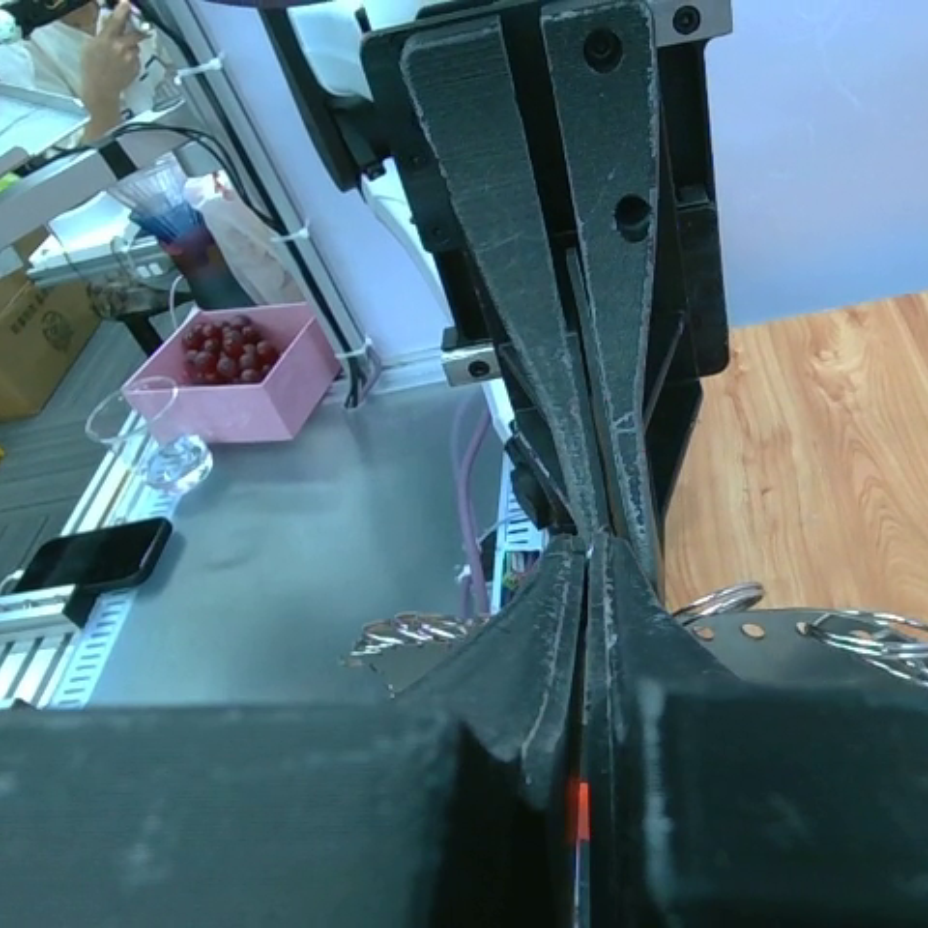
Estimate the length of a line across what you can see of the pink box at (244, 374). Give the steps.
Physical size ≈ 21.1 cm
Endpoints: (124, 385), (339, 367)
Size in pixels = √((339 - 124)² + (385 - 367)²) = 216 px
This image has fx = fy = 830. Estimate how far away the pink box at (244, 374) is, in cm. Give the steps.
Depth = focal length × physical size / size in pixels = 830 × 21.1 / 216 = 81.1 cm
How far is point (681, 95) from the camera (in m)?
0.194
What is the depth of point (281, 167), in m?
0.741
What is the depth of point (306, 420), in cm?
85.4
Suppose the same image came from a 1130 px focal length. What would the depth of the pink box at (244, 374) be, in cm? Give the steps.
Depth = focal length × physical size / size in pixels = 1130 × 21.1 / 216 = 110.4 cm
